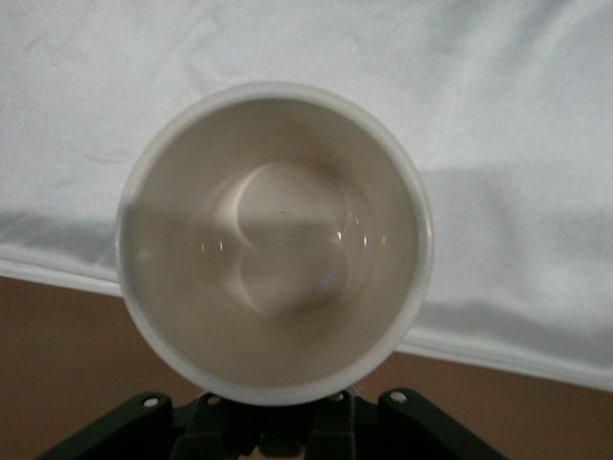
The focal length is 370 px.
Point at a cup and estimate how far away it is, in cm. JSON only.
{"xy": [273, 241], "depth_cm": 18.2}
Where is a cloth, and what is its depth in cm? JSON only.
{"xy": [492, 91], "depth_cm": 24.9}
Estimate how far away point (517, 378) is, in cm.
25.9
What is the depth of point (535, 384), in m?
0.258
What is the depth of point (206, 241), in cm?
16.6
